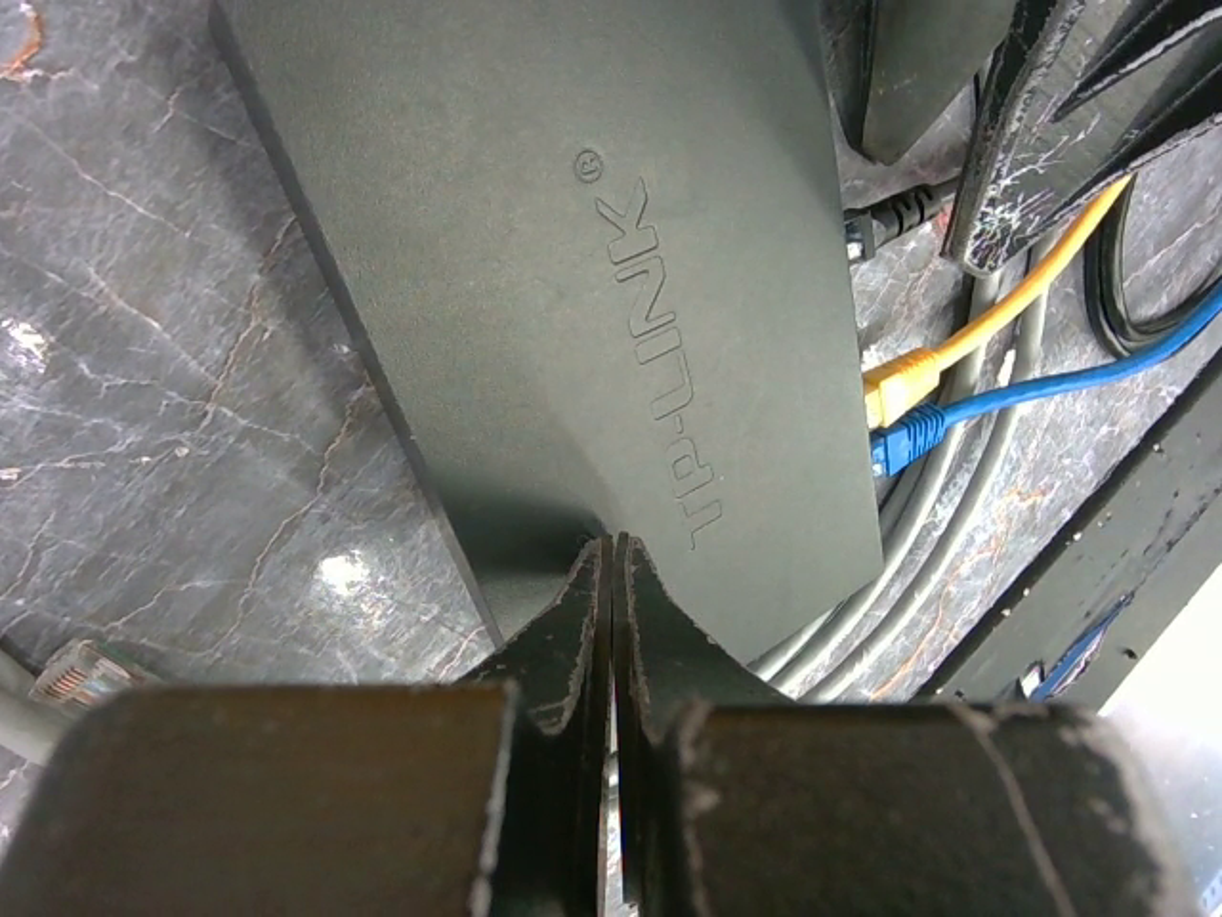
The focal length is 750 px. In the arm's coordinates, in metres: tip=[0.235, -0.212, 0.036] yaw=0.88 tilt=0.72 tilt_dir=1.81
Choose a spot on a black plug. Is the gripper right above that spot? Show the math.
Black plug: at (890, 220)
Spot straight below the gripper: (556, 506)
Gap right in the picture ~ 0.078 m
Gap up in the picture ~ 0.063 m
Picture right, in the arm's axes = (cos(yaw), sin(yaw)) = (cos(0.88), sin(0.88)) = (0.637, 0.771)
Picture up, in the arm's axes = (-sin(yaw), cos(yaw)) = (-0.771, 0.637)
Move = gap right * picture right + gap up * picture up = 0.078 * (0.637, 0.771) + 0.063 * (-0.771, 0.637) = (0.001, 0.100) m
New position = tip + move = (0.235, -0.212) + (0.001, 0.100) = (0.236, -0.112) m
Length of the move = sqrt(0.001**2 + 0.100**2) = 0.100 m
Lined up (within 0.02 m)? 0.100 >= 0.02, so no
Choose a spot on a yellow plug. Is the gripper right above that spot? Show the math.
Yellow plug: at (900, 388)
Spot straight below the gripper: (556, 506)
Gap right in the picture ~ 0.088 m
Gap up in the picture ~ 0.022 m
Picture right, in the arm's axes = (cos(yaw), sin(yaw)) = (cos(0.88), sin(0.88)) = (0.637, 0.771)
Picture up, in the arm's axes = (-sin(yaw), cos(yaw)) = (-0.771, 0.637)
Move = gap right * picture right + gap up * picture up = 0.088 * (0.637, 0.771) + 0.022 * (-0.771, 0.637) = (0.039, 0.082) m
New position = tip + move = (0.235, -0.212) + (0.039, 0.082) = (0.274, -0.130) m
Length of the move = sqrt(0.039**2 + 0.082**2) = 0.091 m
Lined up (within 0.02 m)? 0.091 >= 0.02, so no
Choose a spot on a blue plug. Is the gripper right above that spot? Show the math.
Blue plug: at (907, 438)
Spot straight below the gripper: (556, 506)
Gap right in the picture ~ 0.095 m
Gap up in the picture ~ 0.007 m
Picture right, in the arm's axes = (cos(yaw), sin(yaw)) = (cos(0.88), sin(0.88)) = (0.637, 0.771)
Picture up, in the arm's axes = (-sin(yaw), cos(yaw)) = (-0.771, 0.637)
Move = gap right * picture right + gap up * picture up = 0.095 * (0.637, 0.771) + 0.007 * (-0.771, 0.637) = (0.055, 0.078) m
New position = tip + move = (0.235, -0.212) + (0.055, 0.078) = (0.290, -0.134) m
Length of the move = sqrt(0.055**2 + 0.078**2) = 0.095 m
Lined up (within 0.02 m)? 0.095 >= 0.02, so no
